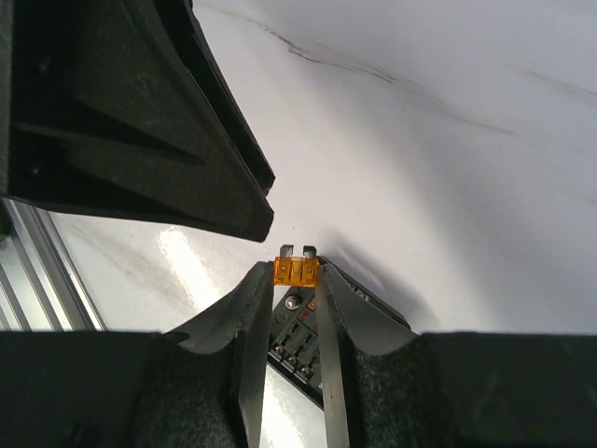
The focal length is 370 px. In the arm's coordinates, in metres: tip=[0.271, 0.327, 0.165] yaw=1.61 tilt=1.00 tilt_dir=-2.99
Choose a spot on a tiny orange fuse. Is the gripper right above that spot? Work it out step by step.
Tiny orange fuse: pixel (293, 271)
Spot straight below the gripper: (287, 270)
Gap right in the picture ≈ 0.003 m
Gap up in the picture ≈ 0.000 m
Picture right, in the arm's axes = (cos(yaw), sin(yaw)) = (cos(1.61), sin(1.61)) = (-0.039, 0.999)
Picture up, in the arm's axes = (-sin(yaw), cos(yaw)) = (-0.999, -0.039)
Move = gap right · picture right + gap up · picture up = 0.003 · (-0.039, 0.999) + 0.000 · (-0.999, -0.039) = (0.000, 0.003) m
Target = tip + move = (0.271, 0.327) + (0.000, 0.003) = (0.271, 0.330) m
Length of the move = √(0.000² + 0.003²) = 0.003 m
Lined up (within 0.02 m)? 0.003 < 0.02, so yes
